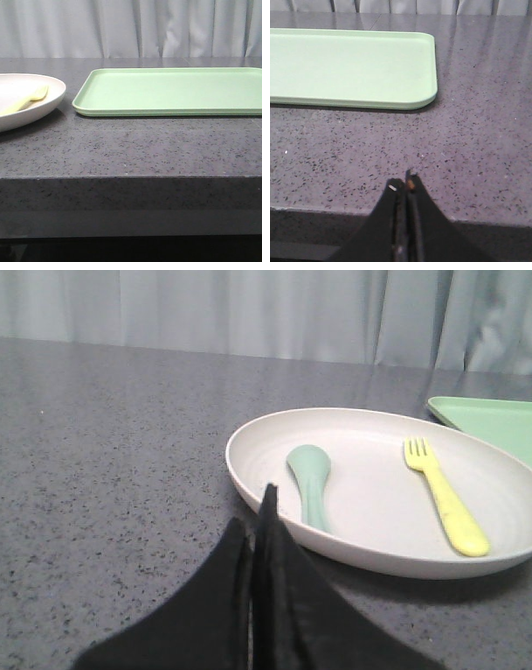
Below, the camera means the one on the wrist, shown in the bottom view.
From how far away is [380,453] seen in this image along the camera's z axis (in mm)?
390

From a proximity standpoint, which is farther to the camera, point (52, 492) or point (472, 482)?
point (472, 482)

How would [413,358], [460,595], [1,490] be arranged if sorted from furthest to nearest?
[413,358] > [1,490] > [460,595]

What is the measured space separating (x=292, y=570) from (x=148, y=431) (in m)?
0.342

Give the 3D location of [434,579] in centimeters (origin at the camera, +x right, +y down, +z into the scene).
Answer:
(8.9, 5.7, 23.1)

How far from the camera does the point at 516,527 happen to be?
28.6 cm

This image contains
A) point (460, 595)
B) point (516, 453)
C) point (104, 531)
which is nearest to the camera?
point (460, 595)

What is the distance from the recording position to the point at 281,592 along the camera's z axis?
3.26 inches

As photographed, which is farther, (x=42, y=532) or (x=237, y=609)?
(x=42, y=532)

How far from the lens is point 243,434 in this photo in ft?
1.133

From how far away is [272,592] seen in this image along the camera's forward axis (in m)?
0.087

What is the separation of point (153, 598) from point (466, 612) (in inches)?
6.26

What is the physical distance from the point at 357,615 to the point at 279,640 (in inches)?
0.56

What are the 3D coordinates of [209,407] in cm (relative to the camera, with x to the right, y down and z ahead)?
(-6.5, -7.1, 48.5)

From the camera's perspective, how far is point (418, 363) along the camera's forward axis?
777 mm

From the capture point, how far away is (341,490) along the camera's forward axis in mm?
329

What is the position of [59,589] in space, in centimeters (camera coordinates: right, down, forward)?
(-10.2, 5.9, 21.6)

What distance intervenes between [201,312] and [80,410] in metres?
0.352

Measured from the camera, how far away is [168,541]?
25.7cm

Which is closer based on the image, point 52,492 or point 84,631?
point 84,631

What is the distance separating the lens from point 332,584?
23.5 centimetres

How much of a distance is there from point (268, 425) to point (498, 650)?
0.773ft

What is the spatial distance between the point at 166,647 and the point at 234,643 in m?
0.010
